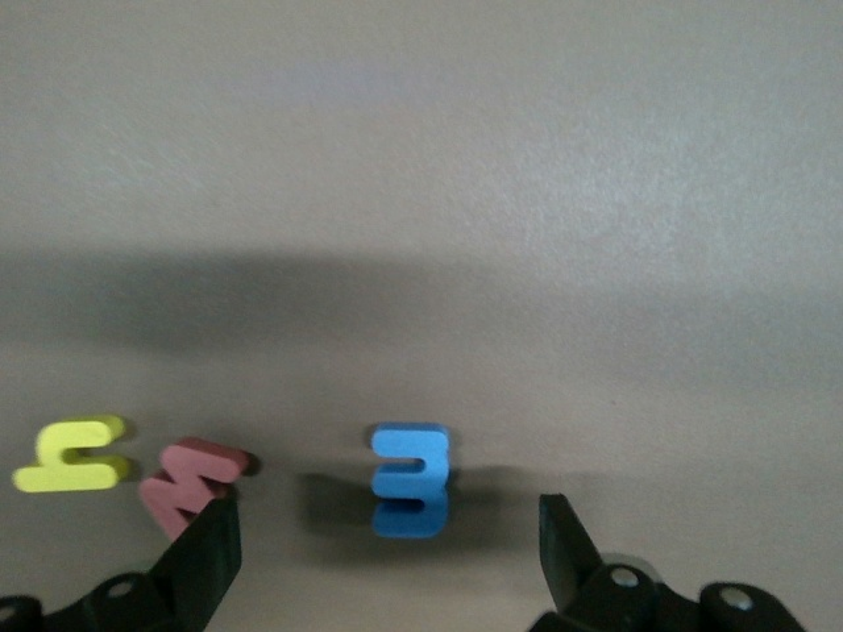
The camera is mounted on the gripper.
How long would the small chunky blue toy letter be if I held it up to a ruler?
0.037 metres
Determine whether the small chunky blue toy letter is narrower than 0.05 metres. Return a boolean.
true
